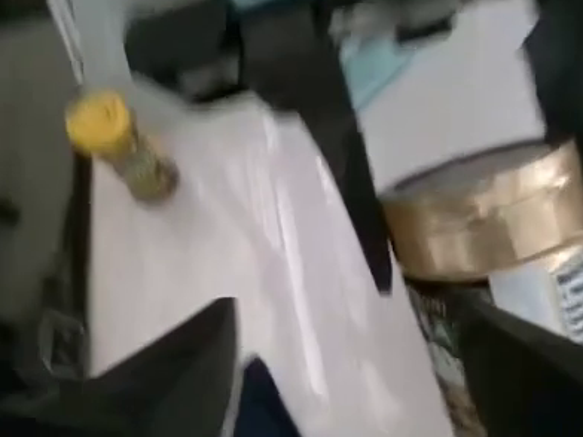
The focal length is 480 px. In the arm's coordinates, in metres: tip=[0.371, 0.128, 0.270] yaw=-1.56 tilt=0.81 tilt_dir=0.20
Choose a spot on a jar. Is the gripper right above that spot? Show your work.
Jar: at (509, 256)
Going straight down, the gripper lands at: (395, 413)
Offset right in the image ≈ 0.039 m
Offset up in the image ≈ 0.019 m
Image right, in the arm's axes = (cos(yaw), sin(yaw)) = (cos(-1.56), sin(-1.56)) = (0.011, -1.000)
Image up, in the arm's axes = (-sin(yaw), cos(yaw)) = (1.000, 0.011)
Move = offset right × image right + offset up × image up = 0.039 × (0.011, -1.000) + 0.019 × (1.000, 0.011) = (0.019, -0.039) m
Goal = tip + move = (0.371, 0.128) + (0.019, -0.039) = (0.390, 0.089) m
Distance to move = √(0.019² + (-0.039)²) = 0.043 m
Lined up (within 0.02 m)? 0.043 ≥ 0.02, so no
